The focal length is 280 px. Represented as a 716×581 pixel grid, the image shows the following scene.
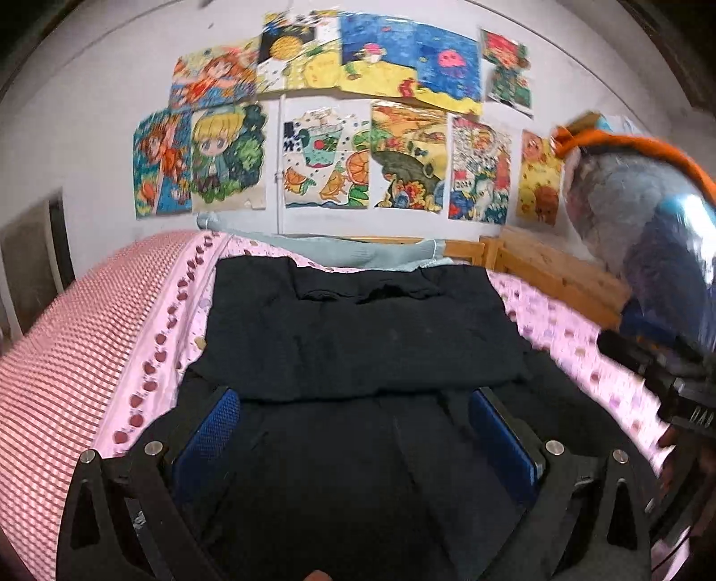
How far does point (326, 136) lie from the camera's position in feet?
2.30

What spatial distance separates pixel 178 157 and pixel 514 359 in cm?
100.4

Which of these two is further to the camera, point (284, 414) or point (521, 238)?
point (521, 238)

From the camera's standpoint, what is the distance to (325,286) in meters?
0.44

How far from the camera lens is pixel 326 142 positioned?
71.1 cm

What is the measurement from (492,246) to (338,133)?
61.8cm

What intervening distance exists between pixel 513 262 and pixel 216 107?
3.473 feet

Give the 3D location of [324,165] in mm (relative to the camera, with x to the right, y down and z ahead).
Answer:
(-88, -434, 745)

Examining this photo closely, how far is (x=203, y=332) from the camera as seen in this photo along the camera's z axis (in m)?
0.32

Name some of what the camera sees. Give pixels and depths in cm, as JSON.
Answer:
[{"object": "pink spotted sheet", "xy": [560, 322], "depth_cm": 39.7}]

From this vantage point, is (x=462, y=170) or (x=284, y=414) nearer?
(x=284, y=414)

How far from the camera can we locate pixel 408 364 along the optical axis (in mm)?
278

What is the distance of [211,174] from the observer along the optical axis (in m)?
0.70

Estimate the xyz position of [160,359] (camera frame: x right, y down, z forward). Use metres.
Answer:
(-0.234, 0.060, 0.270)

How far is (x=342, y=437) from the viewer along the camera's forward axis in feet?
0.72

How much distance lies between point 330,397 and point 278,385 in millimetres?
54

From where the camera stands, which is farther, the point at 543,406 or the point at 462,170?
the point at 462,170

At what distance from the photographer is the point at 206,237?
465 millimetres
